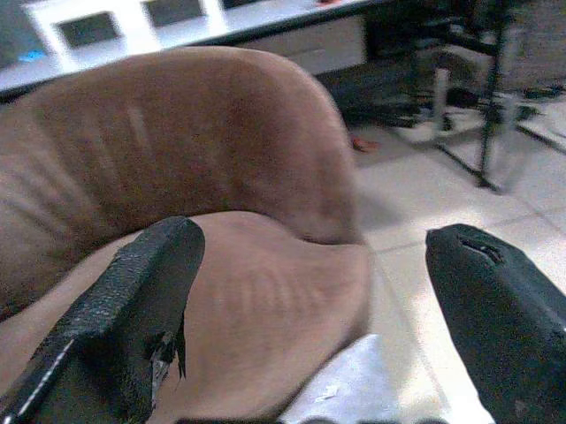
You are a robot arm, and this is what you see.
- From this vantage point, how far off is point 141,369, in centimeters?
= 6.8
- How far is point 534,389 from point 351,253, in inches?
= 24.8
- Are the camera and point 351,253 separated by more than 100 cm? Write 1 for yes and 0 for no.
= 0
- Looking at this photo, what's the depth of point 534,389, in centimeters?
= 6.2
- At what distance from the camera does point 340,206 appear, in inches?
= 25.0
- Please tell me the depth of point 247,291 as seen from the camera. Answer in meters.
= 0.604
